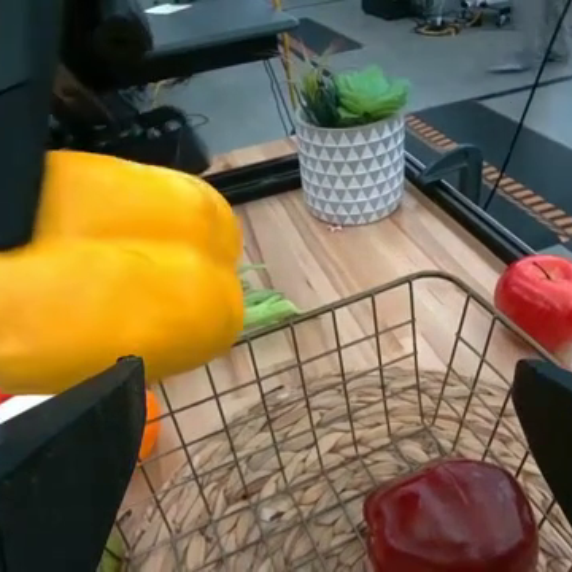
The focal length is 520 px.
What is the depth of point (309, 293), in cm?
54.9
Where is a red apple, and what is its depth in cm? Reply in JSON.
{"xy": [545, 294], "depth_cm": 41.9}
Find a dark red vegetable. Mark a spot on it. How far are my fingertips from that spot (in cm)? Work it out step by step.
Where the fingertips would meet: pixel (339, 377), depth ≈ 10.9 cm
Dark red vegetable: pixel (447, 515), depth ≈ 27.1 cm
Forward = object depth − fingertip depth = 27.1 − 10.9 = 16.2 cm
Right of the fingertips ≈ 7.3 cm
Down from the fingertips ≈ 10.1 cm
Straight-line distance = √(forward² + right² + down²) = √(16.2² + 7.3² + 10.1²) = 20.4 cm
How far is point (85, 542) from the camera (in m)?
0.079
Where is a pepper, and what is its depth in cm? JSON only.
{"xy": [119, 286], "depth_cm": 12.7}
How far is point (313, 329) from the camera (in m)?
0.503
